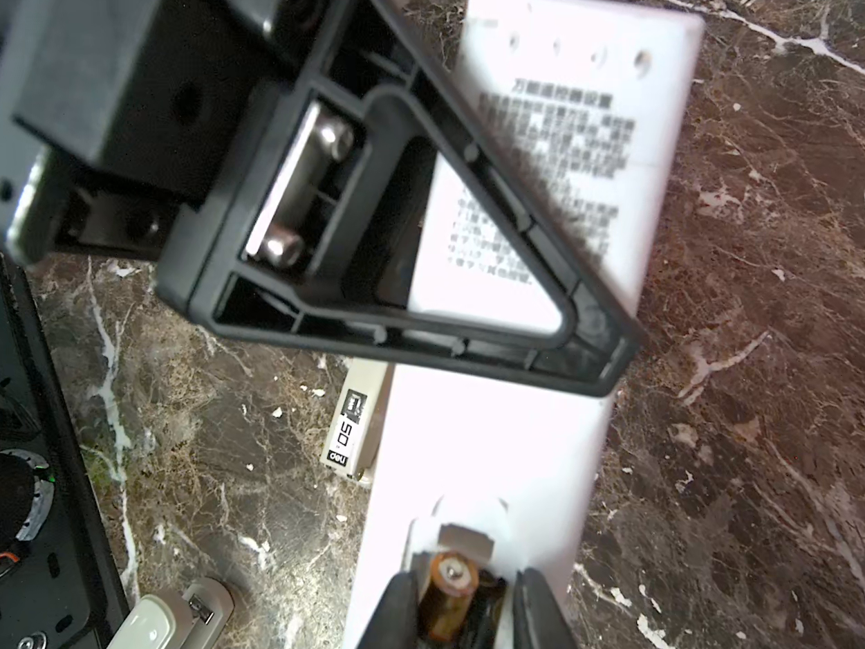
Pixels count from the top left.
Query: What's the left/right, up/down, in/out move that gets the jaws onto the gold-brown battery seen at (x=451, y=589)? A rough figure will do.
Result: 1 mm to the left / 4 mm up / 2 mm back
